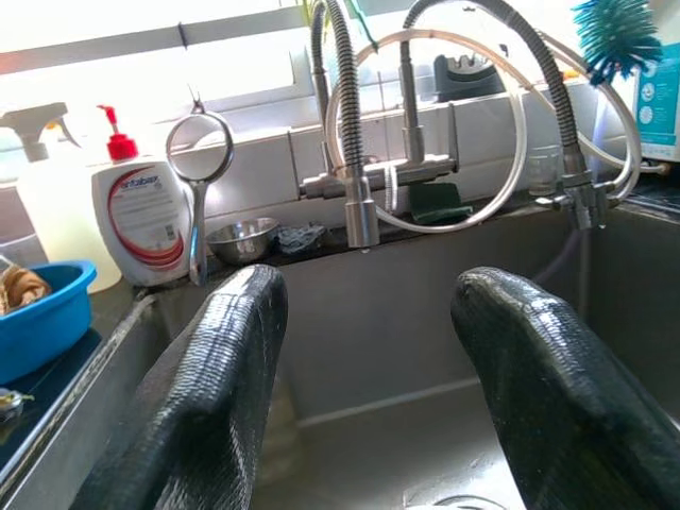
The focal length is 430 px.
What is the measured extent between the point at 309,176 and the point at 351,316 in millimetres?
172

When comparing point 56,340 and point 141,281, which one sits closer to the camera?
point 56,340

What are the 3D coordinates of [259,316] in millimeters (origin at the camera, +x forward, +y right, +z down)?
(76, -15, 11)

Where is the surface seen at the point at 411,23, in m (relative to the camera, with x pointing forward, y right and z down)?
(0.446, 0.073, -0.242)

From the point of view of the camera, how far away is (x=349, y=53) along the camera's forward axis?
30.0 cm

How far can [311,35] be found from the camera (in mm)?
440

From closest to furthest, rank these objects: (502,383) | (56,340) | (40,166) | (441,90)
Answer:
(502,383) → (56,340) → (40,166) → (441,90)

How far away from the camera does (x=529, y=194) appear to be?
53.6 centimetres

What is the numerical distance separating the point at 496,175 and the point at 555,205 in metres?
0.173

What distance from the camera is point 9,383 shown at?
0.307 meters

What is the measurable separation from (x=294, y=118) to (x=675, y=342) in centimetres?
50.7

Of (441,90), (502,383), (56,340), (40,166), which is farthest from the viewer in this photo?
(441,90)

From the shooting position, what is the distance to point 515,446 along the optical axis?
7.5 centimetres

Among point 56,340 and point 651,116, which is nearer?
point 56,340

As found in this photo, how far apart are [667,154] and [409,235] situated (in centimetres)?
30.2

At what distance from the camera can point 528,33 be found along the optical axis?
369 millimetres

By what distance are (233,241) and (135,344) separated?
14.2 centimetres

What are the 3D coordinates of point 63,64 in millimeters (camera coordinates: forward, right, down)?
(454, -302, -203)

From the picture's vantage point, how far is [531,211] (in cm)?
50.1

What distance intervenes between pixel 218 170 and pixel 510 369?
446 millimetres

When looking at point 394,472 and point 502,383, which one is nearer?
point 502,383

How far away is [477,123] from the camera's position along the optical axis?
52.6 cm

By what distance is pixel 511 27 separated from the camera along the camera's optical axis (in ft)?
1.249
